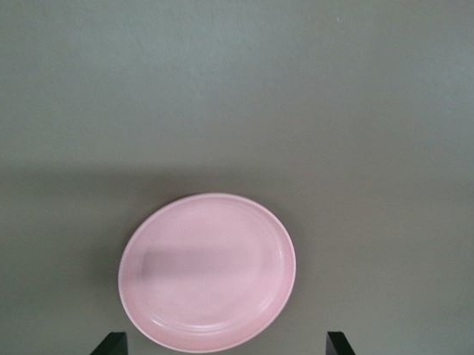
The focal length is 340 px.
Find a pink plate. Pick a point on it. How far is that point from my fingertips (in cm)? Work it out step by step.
Where the fingertips would meet: pixel (228, 339), depth ≈ 16.4 cm
Pink plate: pixel (207, 268), depth ≈ 39.4 cm
Forward = object depth - fingertip depth = 39.4 - 16.4 = 23.0 cm
Right of the fingertips ≈ -3.9 cm
Down from the fingertips ≈ 0.4 cm
Total distance = √(forward² + right² + down²) = √(23.0² + (-3.9)² + 0.4²) = 23.3 cm
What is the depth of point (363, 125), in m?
0.393
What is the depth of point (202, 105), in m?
0.340
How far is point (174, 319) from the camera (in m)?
0.400
